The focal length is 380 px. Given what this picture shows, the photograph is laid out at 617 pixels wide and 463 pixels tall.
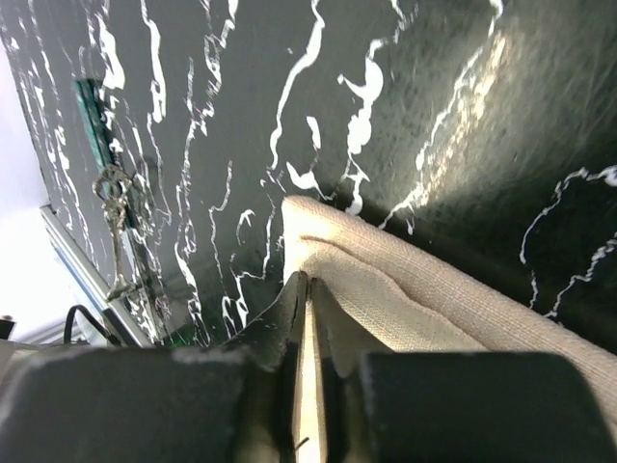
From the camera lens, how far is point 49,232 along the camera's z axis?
22.86 inches

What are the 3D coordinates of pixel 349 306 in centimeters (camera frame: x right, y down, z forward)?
(1.1, 2.0, 10.9)

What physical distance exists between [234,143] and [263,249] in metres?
0.053

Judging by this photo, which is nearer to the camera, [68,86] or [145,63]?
[145,63]

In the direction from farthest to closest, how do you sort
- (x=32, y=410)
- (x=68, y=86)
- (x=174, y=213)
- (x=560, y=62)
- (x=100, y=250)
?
(x=100, y=250)
(x=68, y=86)
(x=174, y=213)
(x=560, y=62)
(x=32, y=410)

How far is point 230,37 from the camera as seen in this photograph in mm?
146

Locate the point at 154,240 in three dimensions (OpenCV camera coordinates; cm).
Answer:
(-12.0, 0.4, 28.6)

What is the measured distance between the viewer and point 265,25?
132 millimetres

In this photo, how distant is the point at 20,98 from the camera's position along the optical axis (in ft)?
1.315

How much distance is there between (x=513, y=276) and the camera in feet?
0.345

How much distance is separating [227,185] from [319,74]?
0.083 m

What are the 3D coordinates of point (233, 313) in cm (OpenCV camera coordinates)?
(-4.9, 4.9, 23.7)

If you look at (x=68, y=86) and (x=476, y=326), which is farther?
(x=68, y=86)

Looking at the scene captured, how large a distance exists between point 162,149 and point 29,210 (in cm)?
46.5

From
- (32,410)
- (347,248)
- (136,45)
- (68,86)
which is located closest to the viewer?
(32,410)

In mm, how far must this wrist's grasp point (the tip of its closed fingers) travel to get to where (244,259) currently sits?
65

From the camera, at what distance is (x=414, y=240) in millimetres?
124

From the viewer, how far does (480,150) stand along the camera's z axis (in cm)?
9.9

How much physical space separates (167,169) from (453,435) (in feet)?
0.735

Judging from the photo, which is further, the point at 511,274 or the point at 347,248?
the point at 347,248

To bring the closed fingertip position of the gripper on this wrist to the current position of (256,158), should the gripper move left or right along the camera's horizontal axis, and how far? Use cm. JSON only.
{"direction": "left", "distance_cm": 2.2}

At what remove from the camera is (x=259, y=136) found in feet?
0.515

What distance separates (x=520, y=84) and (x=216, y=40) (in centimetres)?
11.8

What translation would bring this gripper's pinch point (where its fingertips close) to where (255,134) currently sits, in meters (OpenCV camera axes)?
(-0.022, -0.062, 0.009)

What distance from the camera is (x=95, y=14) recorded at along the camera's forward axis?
8.49 inches

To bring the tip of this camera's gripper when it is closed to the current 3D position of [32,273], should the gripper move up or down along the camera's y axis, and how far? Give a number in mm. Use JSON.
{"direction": "down", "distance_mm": 43}

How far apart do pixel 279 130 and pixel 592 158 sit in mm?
102
